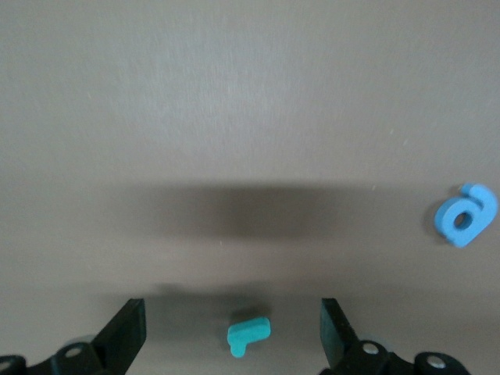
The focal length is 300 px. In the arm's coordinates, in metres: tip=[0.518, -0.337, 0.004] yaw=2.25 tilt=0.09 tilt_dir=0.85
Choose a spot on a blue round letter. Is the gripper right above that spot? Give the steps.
Blue round letter: pixel (466, 216)
Going straight down, the gripper lands at: (234, 293)
Error right in the picture ~ 0.133 m
Error up in the picture ~ 0.043 m
Picture right, in the arm's axes = (cos(yaw), sin(yaw)) = (cos(2.25), sin(2.25)) = (-0.628, 0.778)
Picture up, in the arm's axes = (-sin(yaw), cos(yaw)) = (-0.778, -0.628)
Move = error right * picture right + error up * picture up = 0.133 * (-0.628, 0.778) + 0.043 * (-0.778, -0.628) = (-0.117, 0.076) m
New position = tip + move = (0.518, -0.337) + (-0.117, 0.076) = (0.401, -0.261) m
Distance to move = sqrt((-0.117)**2 + 0.076**2) = 0.140 m
Lined up (within 0.02 m)? 0.140 >= 0.02, so no
